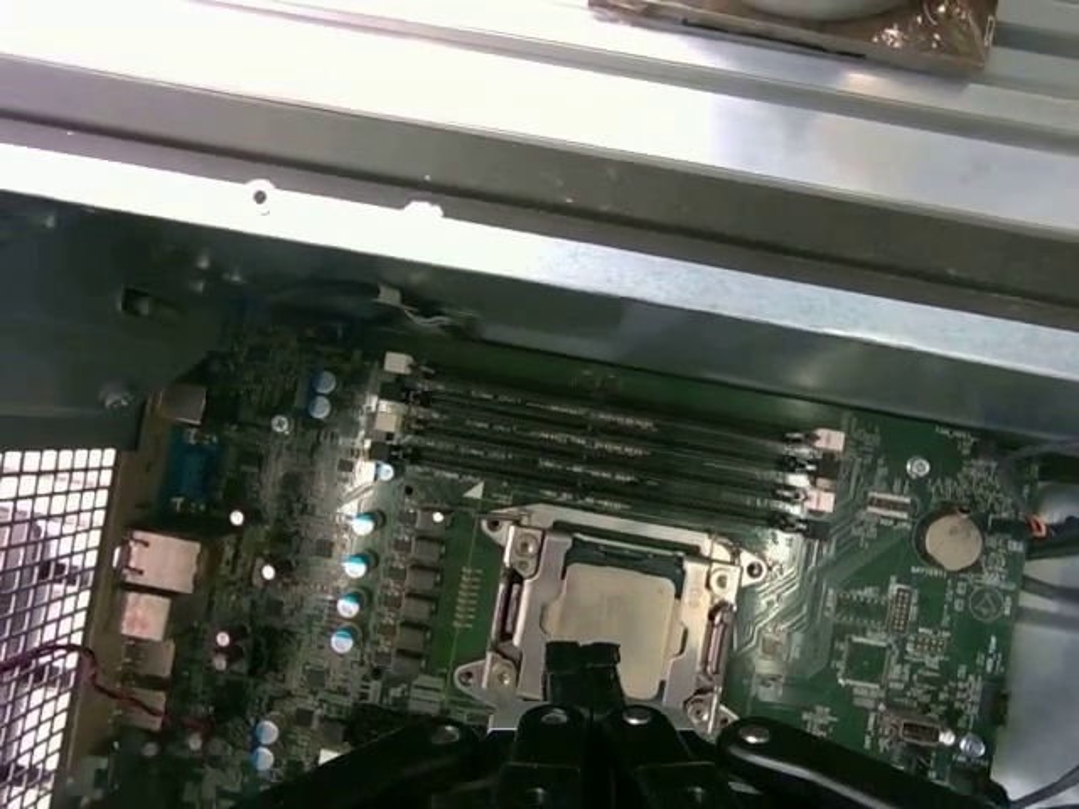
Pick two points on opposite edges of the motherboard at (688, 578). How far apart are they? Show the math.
Real span ~ 30.6 cm
Opposite edges: (121, 561), (1018, 588)
Apparent span = sqrt((1018 - 121)**2 + (588 - 561)**2) = 897 px
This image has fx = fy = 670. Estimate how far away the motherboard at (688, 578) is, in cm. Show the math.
Distance from the camera = focal length * real span / apparent span = 670 * 30.6 / 897 = 22.9 cm
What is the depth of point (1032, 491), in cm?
23.8
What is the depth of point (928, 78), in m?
0.268
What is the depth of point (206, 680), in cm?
23.7
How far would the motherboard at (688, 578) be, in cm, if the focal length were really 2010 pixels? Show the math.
Distance from the camera = focal length * real span / apparent span = 2010 * 30.6 / 897 = 68.6 cm
